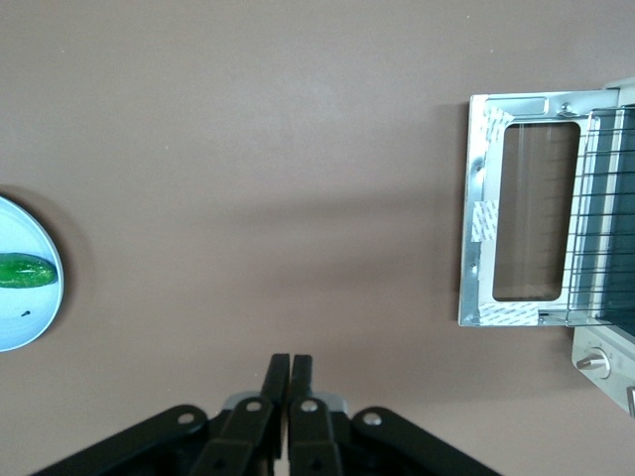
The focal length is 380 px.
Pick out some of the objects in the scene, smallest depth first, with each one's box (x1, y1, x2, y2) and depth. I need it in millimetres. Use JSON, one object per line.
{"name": "green cucumber", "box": [0, 253, 58, 289], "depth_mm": 498}
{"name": "white toaster oven", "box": [459, 78, 635, 416], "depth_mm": 507}
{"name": "light blue plate", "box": [0, 197, 64, 351], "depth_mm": 533}

